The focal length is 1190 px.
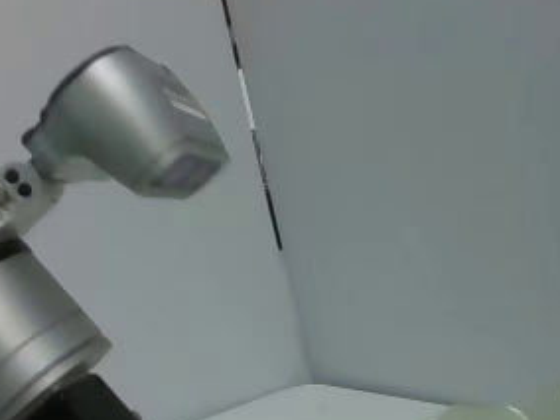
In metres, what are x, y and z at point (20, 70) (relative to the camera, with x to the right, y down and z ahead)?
(-0.197, -0.107, 0.948)

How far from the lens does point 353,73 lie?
2.903 feet

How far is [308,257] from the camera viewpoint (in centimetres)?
101.0

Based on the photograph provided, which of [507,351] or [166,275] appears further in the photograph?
[166,275]

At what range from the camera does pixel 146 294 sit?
39.25 inches

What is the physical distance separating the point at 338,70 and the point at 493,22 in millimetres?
184

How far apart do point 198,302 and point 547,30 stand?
16.98 inches

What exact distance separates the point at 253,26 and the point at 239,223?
16.8 centimetres

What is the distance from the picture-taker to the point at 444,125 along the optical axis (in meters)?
0.807

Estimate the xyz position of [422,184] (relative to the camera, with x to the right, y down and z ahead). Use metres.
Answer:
(0.102, -0.019, 0.845)

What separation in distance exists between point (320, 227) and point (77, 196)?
194 millimetres

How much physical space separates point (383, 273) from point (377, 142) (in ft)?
0.344

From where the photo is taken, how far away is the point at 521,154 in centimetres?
74.6

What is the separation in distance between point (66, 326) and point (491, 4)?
1.341ft

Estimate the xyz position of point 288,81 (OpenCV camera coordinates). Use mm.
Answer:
(7, -103, 968)

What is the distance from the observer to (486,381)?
0.836m

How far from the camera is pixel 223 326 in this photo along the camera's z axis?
1027 millimetres

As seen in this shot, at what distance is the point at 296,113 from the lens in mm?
967

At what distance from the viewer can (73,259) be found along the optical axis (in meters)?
0.970

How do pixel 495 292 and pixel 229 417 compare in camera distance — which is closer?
pixel 495 292
